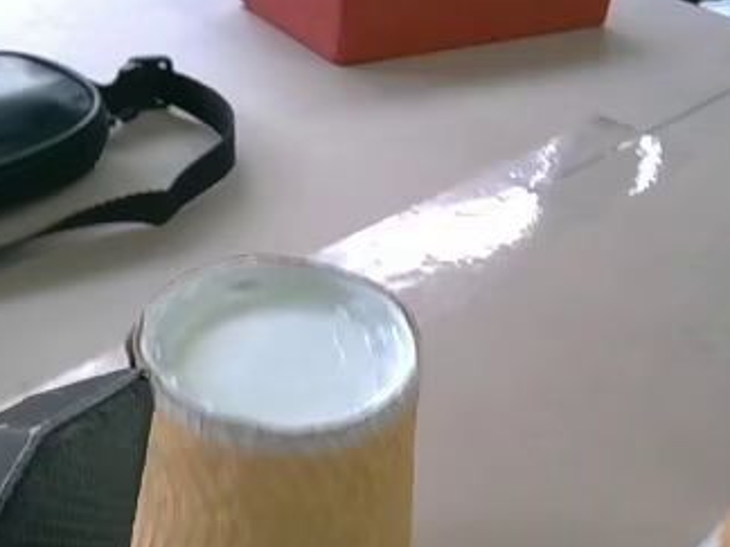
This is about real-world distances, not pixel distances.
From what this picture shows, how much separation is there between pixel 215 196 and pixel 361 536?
0.749 ft

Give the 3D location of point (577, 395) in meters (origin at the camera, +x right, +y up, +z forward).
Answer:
(0.068, -0.039, 0.283)

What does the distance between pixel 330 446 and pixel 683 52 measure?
1.727 ft

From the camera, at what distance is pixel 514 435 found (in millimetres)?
263

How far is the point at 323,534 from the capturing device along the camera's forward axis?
16.1cm

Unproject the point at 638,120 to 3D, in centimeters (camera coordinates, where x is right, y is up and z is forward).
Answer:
(14.9, 8.3, 48.9)

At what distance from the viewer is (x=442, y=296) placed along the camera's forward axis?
12.77 inches

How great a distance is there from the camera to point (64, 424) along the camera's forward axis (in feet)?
0.256

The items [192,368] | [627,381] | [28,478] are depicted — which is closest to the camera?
[28,478]

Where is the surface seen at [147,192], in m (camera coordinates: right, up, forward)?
(-0.082, 0.030, 0.344)

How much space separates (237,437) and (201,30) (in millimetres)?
426

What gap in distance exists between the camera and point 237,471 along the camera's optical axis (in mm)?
154

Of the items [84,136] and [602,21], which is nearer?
[84,136]

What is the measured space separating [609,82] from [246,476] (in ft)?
1.443

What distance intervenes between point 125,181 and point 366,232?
10.0cm

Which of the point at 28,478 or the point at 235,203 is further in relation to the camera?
the point at 235,203

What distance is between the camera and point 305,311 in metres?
0.169

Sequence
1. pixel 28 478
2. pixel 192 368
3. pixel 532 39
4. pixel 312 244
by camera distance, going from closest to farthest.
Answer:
1. pixel 28 478
2. pixel 192 368
3. pixel 312 244
4. pixel 532 39

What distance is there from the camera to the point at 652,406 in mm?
282

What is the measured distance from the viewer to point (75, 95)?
1.208ft

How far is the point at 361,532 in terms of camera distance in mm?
166

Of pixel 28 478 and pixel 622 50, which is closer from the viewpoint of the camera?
pixel 28 478

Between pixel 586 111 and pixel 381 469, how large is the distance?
371mm
